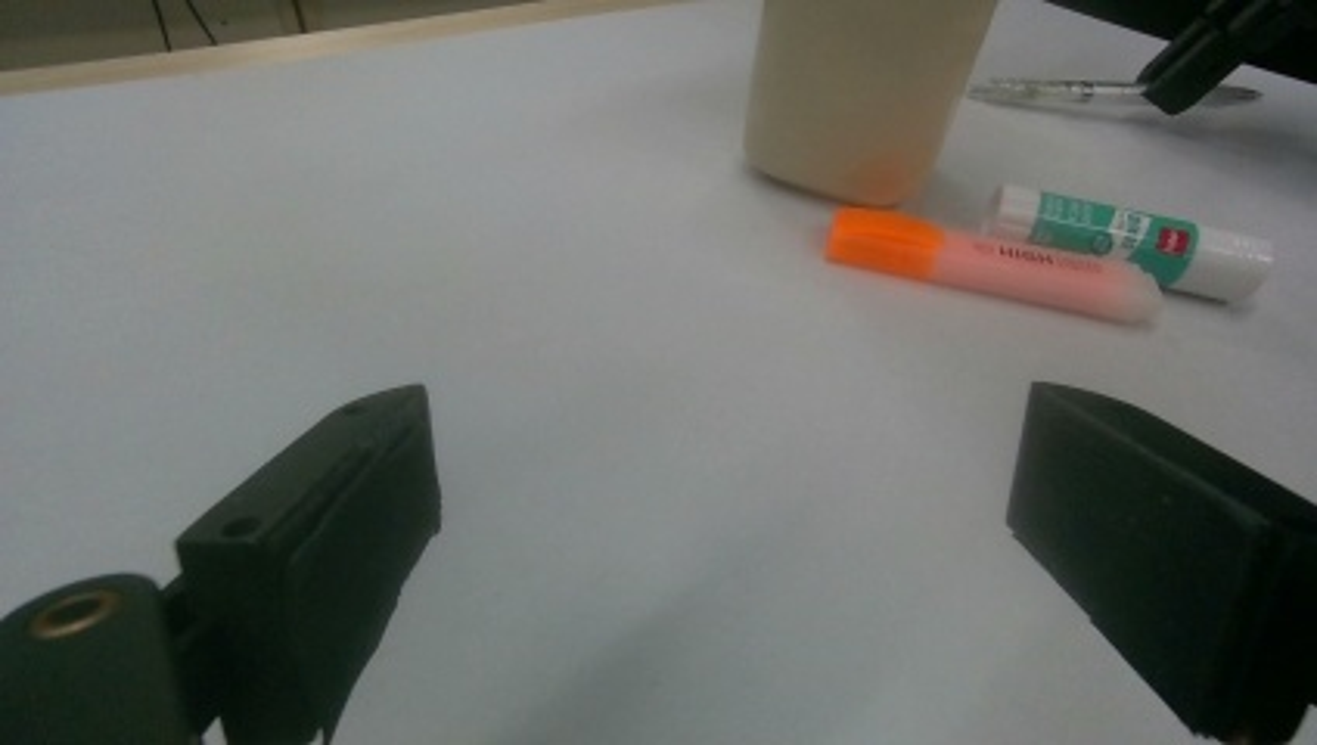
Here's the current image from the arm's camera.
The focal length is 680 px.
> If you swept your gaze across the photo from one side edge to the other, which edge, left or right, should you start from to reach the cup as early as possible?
right
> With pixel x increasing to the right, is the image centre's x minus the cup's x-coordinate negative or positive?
negative
